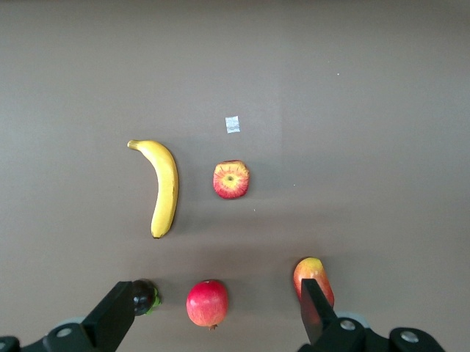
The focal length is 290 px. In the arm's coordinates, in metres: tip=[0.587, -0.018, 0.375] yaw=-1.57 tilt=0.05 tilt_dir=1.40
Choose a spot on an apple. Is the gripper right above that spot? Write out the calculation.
Apple: at (230, 172)
Going straight down, the gripper lands at: (241, 195)
Gap right in the image: about -0.015 m
Gap up in the image: about 0.048 m
Image right, in the arm's axes = (cos(yaw), sin(yaw)) = (cos(-1.57), sin(-1.57)) = (0.001, -1.000)
Image up, in the arm's axes = (-sin(yaw), cos(yaw)) = (1.000, 0.001)
Move = gap right * image right + gap up * image up = -0.015 * (0.001, -1.000) + 0.048 * (1.000, 0.001) = (0.048, 0.015) m
New position = tip + move = (0.587, -0.018) + (0.048, 0.015) = (0.635, -0.003) m
Length of the move = sqrt(0.048^2 + 0.015^2) = 0.050 m
Lined up (within 0.02 m)? 0.050 >= 0.02, so no
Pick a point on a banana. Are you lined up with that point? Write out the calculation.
Banana: at (158, 155)
Going straight down, the gripper lands at: (241, 195)
Gap right in the image: about -0.149 m
Gap up in the image: about 0.079 m
Image right, in the arm's axes = (cos(yaw), sin(yaw)) = (cos(-1.57), sin(-1.57)) = (0.001, -1.000)
Image up, in the arm's axes = (-sin(yaw), cos(yaw)) = (1.000, 0.001)
Move = gap right * image right + gap up * image up = -0.149 * (0.001, -1.000) + 0.079 * (1.000, 0.001) = (0.079, 0.149) m
New position = tip + move = (0.587, -0.018) + (0.079, 0.149) = (0.666, 0.131) m
Length of the move = sqrt(0.079^2 + 0.149^2) = 0.169 m
Lined up (within 0.02 m)? 0.169 >= 0.02, so no
